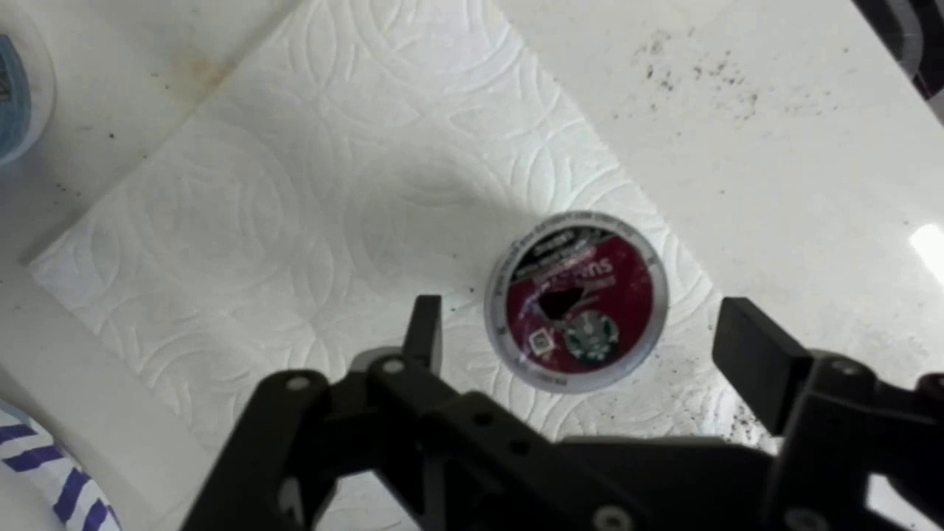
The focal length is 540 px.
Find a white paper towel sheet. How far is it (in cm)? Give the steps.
Position in the image: (388, 142)
Endpoints: (75, 226), (663, 219)
Span in pixels = sqrt((663 - 75)^2 + (226 - 219)^2) = 588 px
Actual span: about 20.6 cm
Depth = focal length * actual span / span in pixels = 540 * 20.6 / 588 = 18.9 cm
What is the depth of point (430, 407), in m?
0.097
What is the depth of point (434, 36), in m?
0.178
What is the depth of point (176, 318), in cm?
19.5
